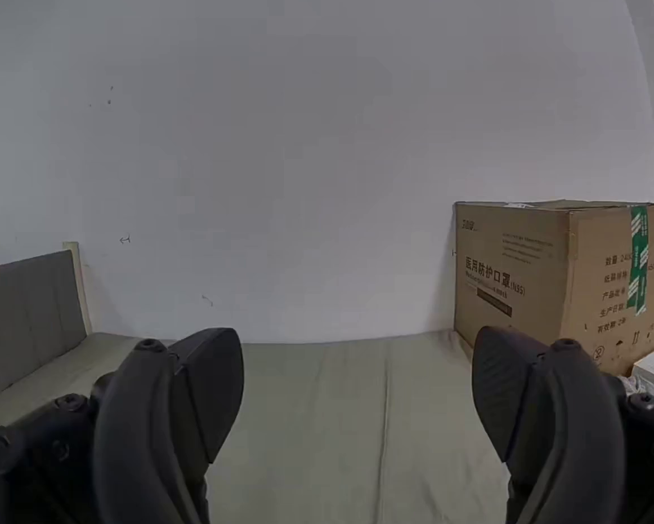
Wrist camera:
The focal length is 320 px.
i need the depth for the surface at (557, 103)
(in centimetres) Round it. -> 101 centimetres, roughly.
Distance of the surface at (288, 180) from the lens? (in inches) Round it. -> Roughly 42 inches from the viewpoint.
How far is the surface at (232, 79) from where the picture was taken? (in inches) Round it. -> 39 inches.
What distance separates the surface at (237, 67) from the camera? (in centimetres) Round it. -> Looks like 98 centimetres.
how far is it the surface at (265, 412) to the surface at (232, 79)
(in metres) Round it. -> 1.06 metres or so.
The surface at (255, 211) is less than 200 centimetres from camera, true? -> yes
